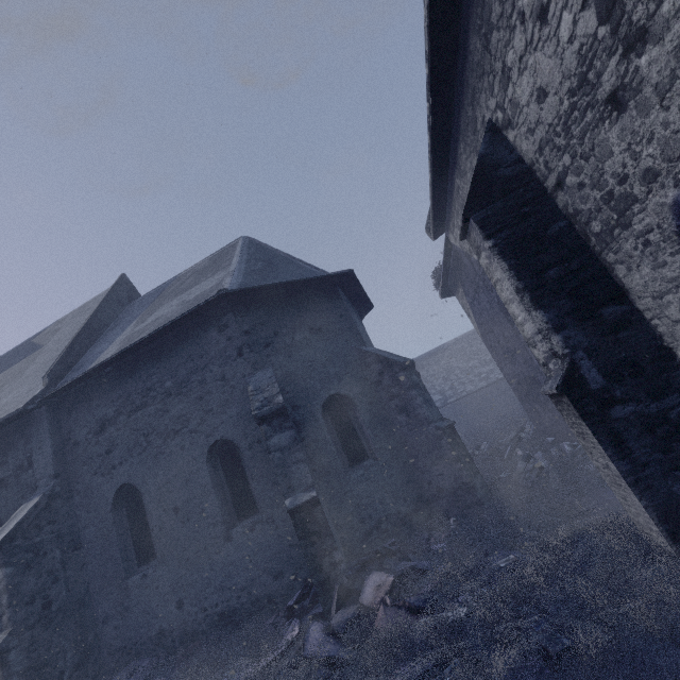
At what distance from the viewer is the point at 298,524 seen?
6168 millimetres

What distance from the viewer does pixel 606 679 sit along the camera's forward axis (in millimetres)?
2557

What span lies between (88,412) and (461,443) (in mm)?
9980

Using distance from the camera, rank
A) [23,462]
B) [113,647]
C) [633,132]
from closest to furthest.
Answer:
1. [633,132]
2. [113,647]
3. [23,462]

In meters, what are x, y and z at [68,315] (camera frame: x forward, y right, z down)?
(15.41, -12.31, -1.13)

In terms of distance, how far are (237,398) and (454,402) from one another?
27694 mm

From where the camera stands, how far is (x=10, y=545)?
739 centimetres

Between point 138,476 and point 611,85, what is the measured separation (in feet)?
35.6

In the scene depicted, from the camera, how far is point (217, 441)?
8320 millimetres

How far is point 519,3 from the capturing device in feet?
11.1

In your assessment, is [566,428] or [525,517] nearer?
[525,517]

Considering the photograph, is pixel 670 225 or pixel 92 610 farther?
pixel 92 610

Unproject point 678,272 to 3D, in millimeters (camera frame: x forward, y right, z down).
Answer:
(3188, 3173, -633)

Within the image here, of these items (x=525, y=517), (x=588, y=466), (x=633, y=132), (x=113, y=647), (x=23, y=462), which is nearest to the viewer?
(x=633, y=132)

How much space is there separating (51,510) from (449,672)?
9614mm

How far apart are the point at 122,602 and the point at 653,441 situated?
10777mm

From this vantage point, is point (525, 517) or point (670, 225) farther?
point (525, 517)

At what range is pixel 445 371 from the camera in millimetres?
35750

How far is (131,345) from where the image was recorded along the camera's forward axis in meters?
8.68

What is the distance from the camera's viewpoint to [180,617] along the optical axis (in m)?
7.55

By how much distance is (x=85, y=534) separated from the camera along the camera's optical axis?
28.2 ft

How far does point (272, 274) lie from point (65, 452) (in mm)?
7504

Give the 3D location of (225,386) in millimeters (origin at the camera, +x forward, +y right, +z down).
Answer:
(8422, -2829, 1145)
